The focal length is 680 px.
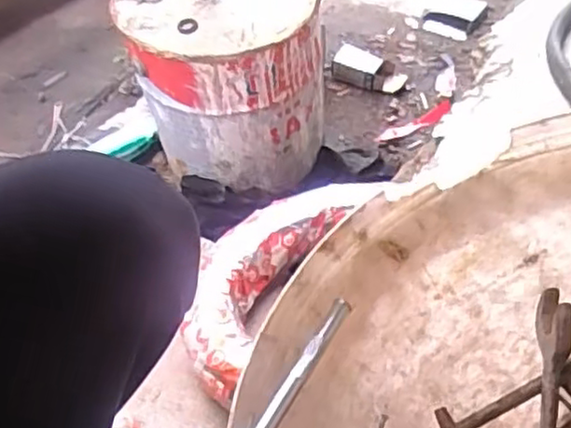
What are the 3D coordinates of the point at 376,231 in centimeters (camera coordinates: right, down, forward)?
(4.5, 0.9, 33.5)

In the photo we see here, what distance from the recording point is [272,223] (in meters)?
0.82

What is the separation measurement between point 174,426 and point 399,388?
37.1 cm

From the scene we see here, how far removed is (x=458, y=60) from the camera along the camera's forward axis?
58.80 inches

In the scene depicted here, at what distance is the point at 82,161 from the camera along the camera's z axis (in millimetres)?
375

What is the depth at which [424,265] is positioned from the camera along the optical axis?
1.183 ft

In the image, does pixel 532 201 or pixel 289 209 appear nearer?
pixel 532 201

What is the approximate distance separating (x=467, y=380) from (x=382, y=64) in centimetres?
106.4

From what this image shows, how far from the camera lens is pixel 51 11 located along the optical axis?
5.335 feet

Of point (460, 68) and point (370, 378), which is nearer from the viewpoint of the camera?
point (370, 378)

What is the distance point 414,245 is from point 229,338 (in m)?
0.37

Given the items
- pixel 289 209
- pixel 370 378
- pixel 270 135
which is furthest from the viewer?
pixel 270 135

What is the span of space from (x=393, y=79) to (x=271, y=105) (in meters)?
0.51

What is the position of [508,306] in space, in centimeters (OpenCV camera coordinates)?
(13.4, 5.6, 39.8)

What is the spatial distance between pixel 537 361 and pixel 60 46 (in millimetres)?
1401

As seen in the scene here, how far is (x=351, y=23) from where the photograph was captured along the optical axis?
5.277ft

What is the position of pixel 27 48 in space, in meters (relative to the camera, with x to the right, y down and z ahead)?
(-0.558, -0.354, 1.534)

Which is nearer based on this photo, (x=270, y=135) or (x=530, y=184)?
(x=530, y=184)

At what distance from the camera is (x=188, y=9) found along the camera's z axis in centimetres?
96.1

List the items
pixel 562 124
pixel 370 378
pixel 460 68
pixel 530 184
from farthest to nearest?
pixel 460 68
pixel 370 378
pixel 530 184
pixel 562 124

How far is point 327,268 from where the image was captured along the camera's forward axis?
1.076 feet

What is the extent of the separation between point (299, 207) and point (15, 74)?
3.070 feet

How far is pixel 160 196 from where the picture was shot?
386 mm
